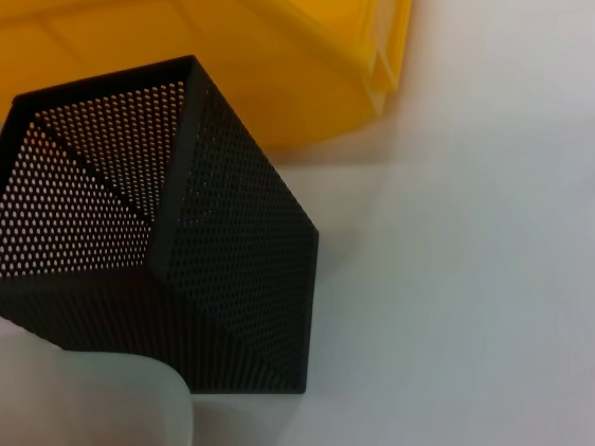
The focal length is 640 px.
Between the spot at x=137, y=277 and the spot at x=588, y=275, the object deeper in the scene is the spot at x=588, y=275.
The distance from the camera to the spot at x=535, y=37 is 29.3 centimeters.
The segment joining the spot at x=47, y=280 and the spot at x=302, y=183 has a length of 14.9 centimeters.
